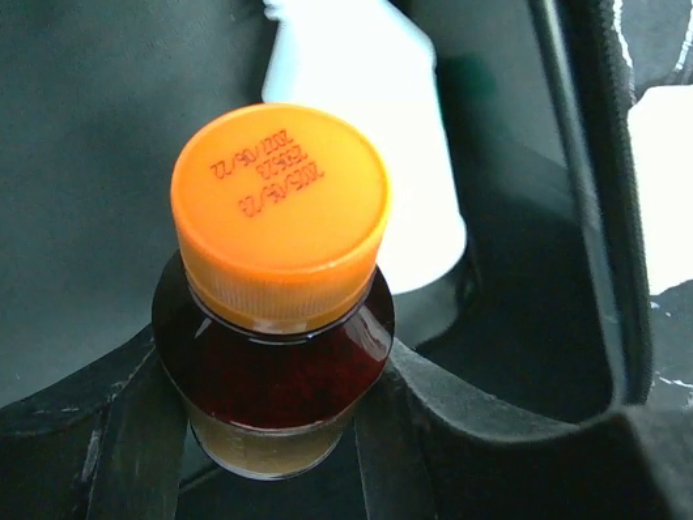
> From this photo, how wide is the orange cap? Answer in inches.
About 1.0 in.
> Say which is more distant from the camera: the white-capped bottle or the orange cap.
The white-capped bottle.
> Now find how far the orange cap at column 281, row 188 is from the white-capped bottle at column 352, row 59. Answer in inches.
About 2.9 in.
